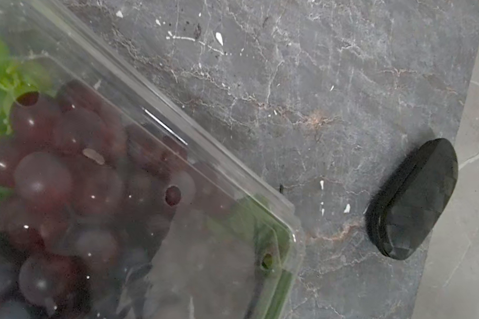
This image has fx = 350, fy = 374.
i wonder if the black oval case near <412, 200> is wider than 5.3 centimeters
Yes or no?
yes
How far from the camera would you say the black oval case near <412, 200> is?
37.1 centimeters
